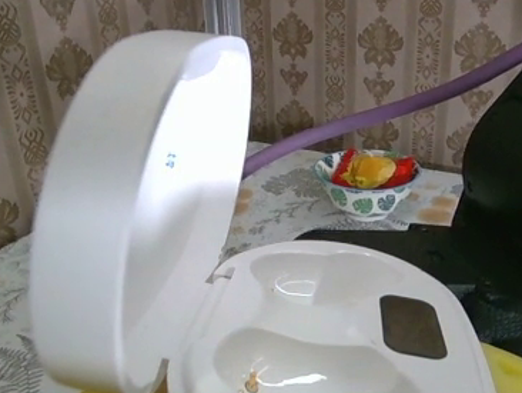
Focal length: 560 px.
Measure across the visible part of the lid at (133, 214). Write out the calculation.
Physical span ~ 3.8 cm
Endpoints: (91, 387), (179, 32)
Span in the image = sqrt((179 - 91)**2 + (387 - 32)**2) = 366 px
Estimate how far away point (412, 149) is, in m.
0.836
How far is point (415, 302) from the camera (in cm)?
8.1
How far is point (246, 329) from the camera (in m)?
0.068
